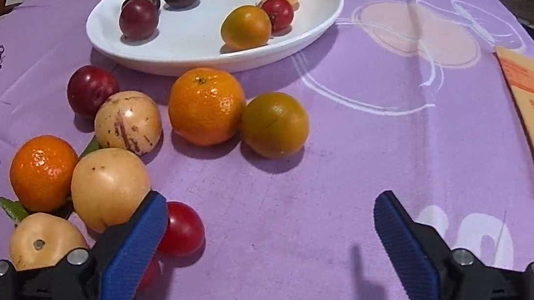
<question>How wide do my fingers need to spread to hold the orange at (x=206, y=102)?
a) 2.0 cm
b) 4.3 cm</question>
<answer>b</answer>
<question>How far off is the white plate at (x=188, y=42) from the smaller red tomato at (x=185, y=235)?
a) 18.6 cm
b) 30.3 cm</question>
<answer>a</answer>
<question>How far off is the smaller red tomato at (x=185, y=235) from whoever took this picture?
a) 26.4 cm
b) 5.8 cm
c) 12.4 cm
d) 56.2 cm</question>
<answer>c</answer>
